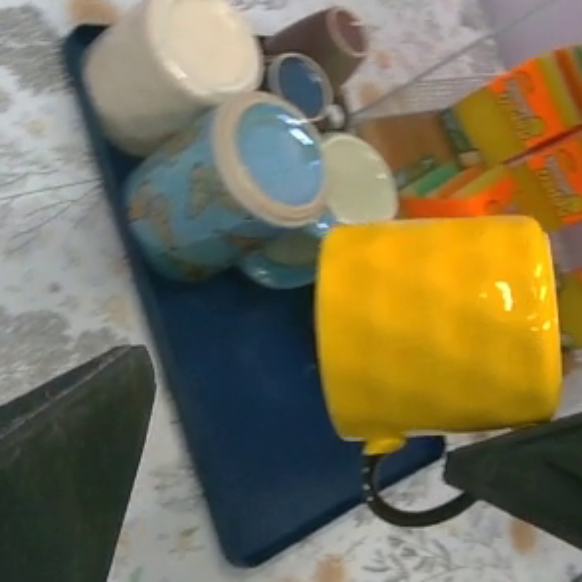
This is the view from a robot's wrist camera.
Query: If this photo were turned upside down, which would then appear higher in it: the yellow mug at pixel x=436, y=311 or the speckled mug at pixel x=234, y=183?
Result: The yellow mug.
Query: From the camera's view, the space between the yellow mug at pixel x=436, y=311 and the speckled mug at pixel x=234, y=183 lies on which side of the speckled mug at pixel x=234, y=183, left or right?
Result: Right.
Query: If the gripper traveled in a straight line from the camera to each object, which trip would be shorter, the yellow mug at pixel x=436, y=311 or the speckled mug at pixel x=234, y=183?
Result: The yellow mug.
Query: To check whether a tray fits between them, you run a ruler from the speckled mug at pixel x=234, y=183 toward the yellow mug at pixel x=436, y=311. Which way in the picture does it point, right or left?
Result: Right.
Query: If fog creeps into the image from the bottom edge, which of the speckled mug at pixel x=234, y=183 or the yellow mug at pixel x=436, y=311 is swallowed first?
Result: The yellow mug.
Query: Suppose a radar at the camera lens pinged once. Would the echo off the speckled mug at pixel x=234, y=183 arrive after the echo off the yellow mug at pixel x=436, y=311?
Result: Yes.
